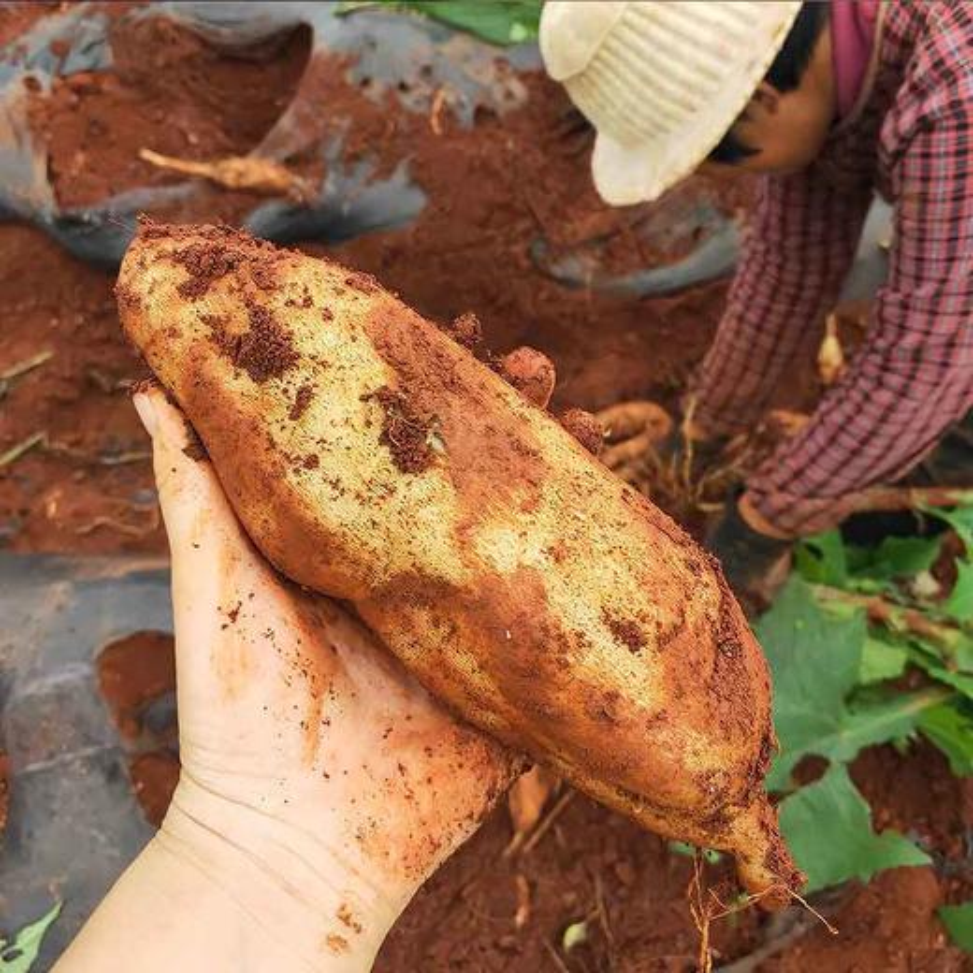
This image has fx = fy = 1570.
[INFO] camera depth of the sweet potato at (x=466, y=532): 37.1cm
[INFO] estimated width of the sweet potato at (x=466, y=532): 6.5cm
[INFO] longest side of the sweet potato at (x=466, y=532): 22.0cm
